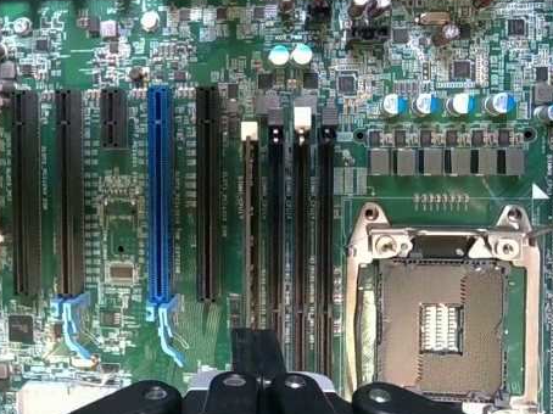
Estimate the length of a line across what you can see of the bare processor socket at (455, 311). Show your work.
Real size ~ 7.7 cm
Endpoints: (346, 310), (538, 313)
Apparent size = sqrt((538 - 346)**2 + (313 - 310)**2) = 192 px
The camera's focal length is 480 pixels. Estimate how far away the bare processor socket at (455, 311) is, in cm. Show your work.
Depth = focal length * real size / apparent size = 480 * 7.7 / 192 = 19.2 cm
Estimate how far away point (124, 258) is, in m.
0.213
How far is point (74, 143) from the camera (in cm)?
20.8
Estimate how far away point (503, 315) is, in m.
0.193
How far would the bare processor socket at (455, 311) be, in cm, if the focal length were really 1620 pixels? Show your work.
Depth = focal length * real size / apparent size = 1620 * 7.7 / 192 = 65.0 cm
